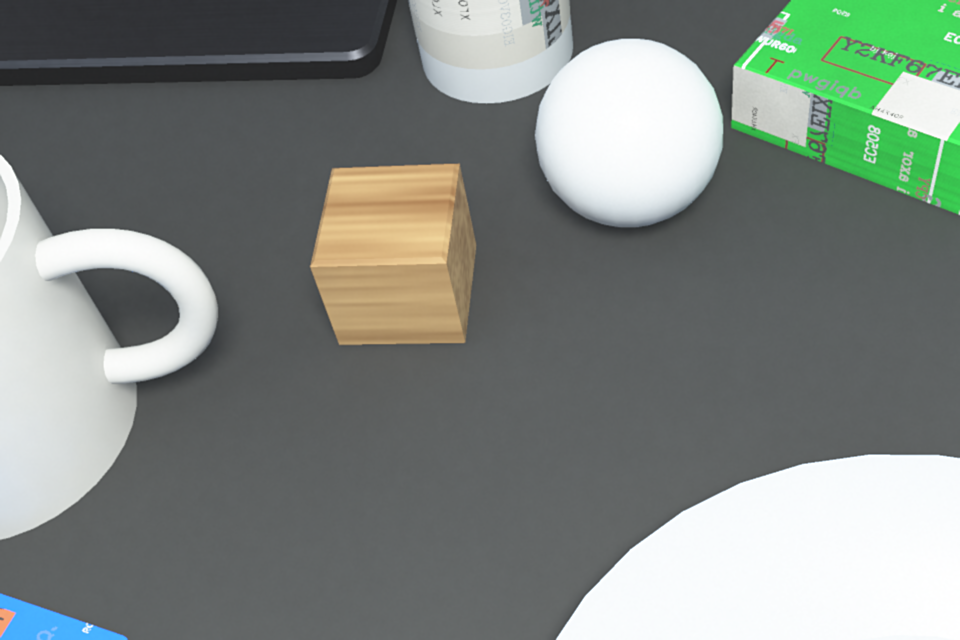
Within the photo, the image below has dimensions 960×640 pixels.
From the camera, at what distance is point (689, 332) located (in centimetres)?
34.4

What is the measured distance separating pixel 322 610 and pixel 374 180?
0.120m

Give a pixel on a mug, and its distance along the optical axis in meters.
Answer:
[75, 354], 0.318 meters

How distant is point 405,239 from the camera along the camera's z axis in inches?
12.96

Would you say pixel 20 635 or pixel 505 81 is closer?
pixel 20 635

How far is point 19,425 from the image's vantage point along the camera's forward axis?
307mm

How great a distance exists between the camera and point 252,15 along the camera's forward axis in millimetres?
445

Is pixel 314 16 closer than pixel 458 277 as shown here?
No

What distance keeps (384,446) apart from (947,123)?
183 mm

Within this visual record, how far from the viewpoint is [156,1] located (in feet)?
1.505

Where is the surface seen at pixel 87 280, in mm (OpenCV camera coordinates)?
(-126, -13, 389)

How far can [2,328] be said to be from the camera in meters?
0.289

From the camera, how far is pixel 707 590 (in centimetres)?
28.1

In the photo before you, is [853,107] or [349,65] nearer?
[853,107]

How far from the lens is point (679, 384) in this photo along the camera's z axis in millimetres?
333

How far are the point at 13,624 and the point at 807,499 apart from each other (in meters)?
0.204

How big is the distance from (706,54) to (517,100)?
6.7cm

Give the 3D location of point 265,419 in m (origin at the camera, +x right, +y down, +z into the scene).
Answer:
(-0.061, 0.028, 0.345)
